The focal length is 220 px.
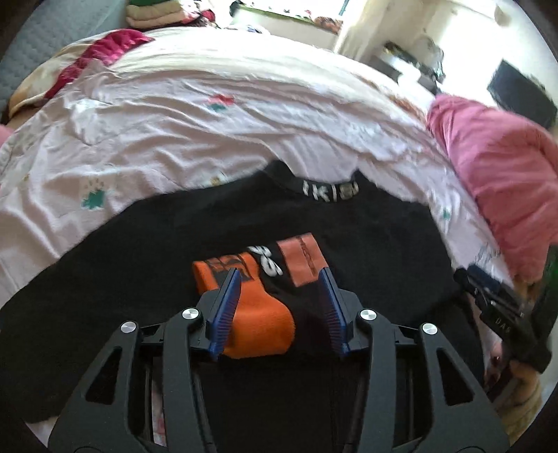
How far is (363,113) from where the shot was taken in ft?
1.601

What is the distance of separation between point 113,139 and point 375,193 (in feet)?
1.304

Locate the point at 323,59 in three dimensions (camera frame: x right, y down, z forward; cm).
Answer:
(24.2, -87.5, 89.6)

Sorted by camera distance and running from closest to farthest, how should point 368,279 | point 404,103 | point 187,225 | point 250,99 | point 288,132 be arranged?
point 187,225 → point 368,279 → point 288,132 → point 250,99 → point 404,103

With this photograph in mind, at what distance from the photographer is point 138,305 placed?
128 mm

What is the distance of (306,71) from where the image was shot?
2.060 feet

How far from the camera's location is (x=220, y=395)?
10.8 cm

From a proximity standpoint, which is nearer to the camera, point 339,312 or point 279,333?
point 339,312

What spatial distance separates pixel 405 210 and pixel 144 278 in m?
0.346

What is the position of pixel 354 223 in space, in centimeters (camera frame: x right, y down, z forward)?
(9.4, 0.2, 25.3)

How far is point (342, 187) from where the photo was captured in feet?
0.895

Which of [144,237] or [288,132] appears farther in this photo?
[288,132]

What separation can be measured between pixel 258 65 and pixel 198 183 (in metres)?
0.545

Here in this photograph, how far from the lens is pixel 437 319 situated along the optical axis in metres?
0.197

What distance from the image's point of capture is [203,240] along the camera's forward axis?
0.182 m

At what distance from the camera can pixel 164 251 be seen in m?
0.163

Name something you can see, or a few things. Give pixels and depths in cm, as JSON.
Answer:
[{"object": "pink bedsheet", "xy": [174, 115], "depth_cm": 28.0}]

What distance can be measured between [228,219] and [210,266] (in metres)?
0.056
